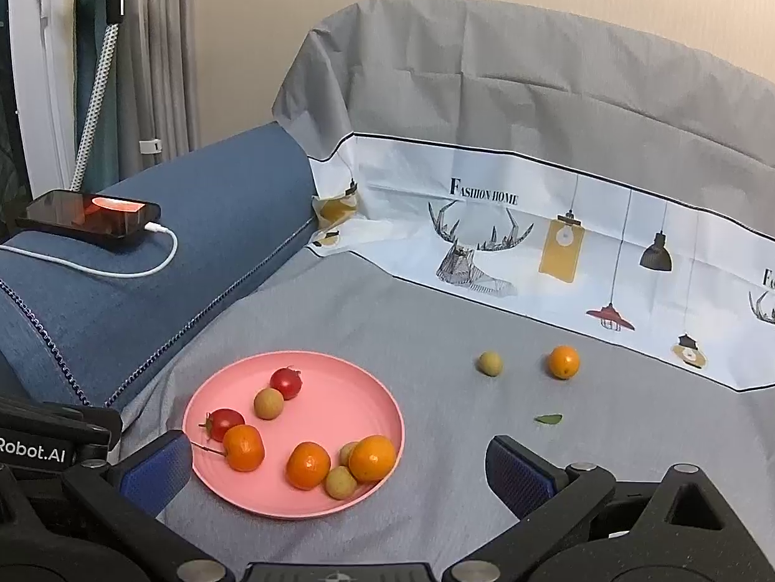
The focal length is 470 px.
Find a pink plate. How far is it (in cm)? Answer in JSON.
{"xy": [342, 403], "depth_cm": 45.4}
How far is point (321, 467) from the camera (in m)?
0.363
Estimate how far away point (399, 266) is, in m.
0.693
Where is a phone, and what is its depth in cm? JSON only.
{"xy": [103, 220], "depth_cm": 40.4}
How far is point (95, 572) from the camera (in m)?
0.052
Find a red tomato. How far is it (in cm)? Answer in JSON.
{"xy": [286, 381], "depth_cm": 45.2}
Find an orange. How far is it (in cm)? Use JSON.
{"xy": [373, 456], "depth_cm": 35.7}
